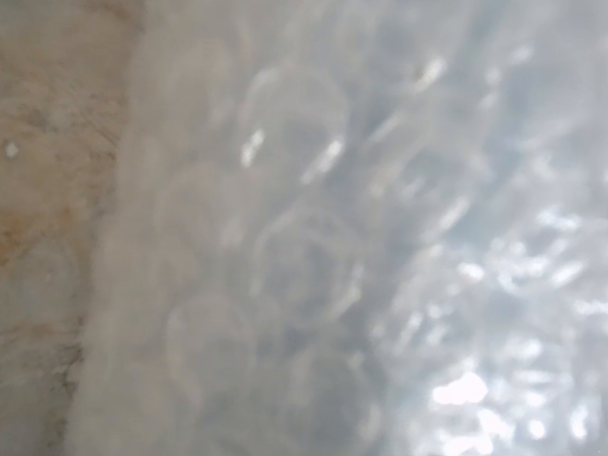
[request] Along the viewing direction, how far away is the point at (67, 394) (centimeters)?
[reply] 8.0 centimeters
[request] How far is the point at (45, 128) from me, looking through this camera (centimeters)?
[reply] 7.2 centimeters
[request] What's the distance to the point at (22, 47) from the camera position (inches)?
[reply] 2.7 inches
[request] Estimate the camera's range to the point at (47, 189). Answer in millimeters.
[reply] 74 millimeters
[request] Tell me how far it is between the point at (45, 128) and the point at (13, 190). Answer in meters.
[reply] 0.010 meters
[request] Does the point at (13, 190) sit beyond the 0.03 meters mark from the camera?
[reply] Yes
